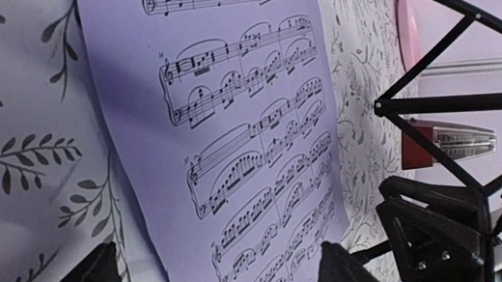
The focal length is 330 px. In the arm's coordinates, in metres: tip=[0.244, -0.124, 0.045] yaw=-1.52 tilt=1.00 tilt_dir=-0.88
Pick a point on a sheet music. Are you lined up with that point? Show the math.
Sheet music: pixel (203, 21)
Where the gripper would land if it went straight down: (140, 233)
Offset right in the image ≈ 0.036 m
Offset up in the image ≈ 0.091 m
Image right, in the arm's axes = (cos(yaw), sin(yaw)) = (cos(-1.52), sin(-1.52)) = (0.051, -0.999)
Image up, in the arm's axes = (-sin(yaw), cos(yaw)) = (0.999, 0.051)
Move = offset right × image right + offset up × image up = 0.036 × (0.051, -0.999) + 0.091 × (0.999, 0.051) = (0.093, -0.031) m
New position = tip + move = (0.244, -0.124) + (0.093, -0.031) = (0.337, -0.155) m
Length of the move = √(0.093² + (-0.031)²) = 0.098 m
Lined up (within 0.02 m)? 0.098 ≥ 0.02, so no
